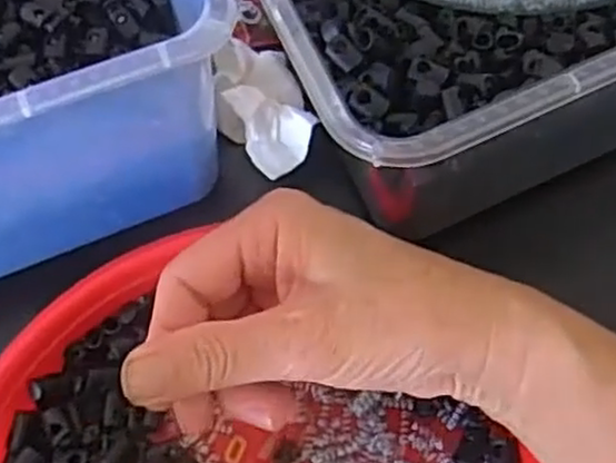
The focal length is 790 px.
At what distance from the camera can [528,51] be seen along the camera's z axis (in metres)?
0.29

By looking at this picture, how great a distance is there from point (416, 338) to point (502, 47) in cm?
12.0

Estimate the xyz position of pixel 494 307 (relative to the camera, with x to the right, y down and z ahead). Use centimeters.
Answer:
(6.1, 2.4, 25.8)

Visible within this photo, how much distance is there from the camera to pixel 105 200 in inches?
13.68

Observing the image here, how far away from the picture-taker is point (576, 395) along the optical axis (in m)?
0.26

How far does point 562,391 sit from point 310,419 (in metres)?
0.11

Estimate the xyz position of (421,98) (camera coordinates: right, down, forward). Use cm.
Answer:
(4.2, -4.9, 28.6)

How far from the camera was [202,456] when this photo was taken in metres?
0.34

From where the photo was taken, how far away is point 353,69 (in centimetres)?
30.4

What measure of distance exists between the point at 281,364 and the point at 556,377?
0.09m

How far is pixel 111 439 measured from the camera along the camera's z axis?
338 millimetres

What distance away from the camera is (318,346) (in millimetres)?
251

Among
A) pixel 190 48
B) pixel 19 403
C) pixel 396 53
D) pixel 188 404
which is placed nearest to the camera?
pixel 190 48

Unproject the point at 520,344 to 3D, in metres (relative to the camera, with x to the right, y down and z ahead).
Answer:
(0.070, 0.036, 0.259)

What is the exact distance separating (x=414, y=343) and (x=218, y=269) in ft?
0.23

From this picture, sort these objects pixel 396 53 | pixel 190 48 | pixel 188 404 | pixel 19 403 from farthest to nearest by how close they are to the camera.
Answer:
pixel 19 403 > pixel 396 53 > pixel 188 404 > pixel 190 48

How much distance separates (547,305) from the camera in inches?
10.50

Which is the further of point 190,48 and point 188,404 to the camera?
point 188,404

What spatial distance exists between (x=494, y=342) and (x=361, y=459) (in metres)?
0.10

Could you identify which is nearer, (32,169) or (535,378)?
(535,378)

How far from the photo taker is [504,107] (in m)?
0.23

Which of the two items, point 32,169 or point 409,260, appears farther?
point 32,169

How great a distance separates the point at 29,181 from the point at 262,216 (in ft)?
0.32
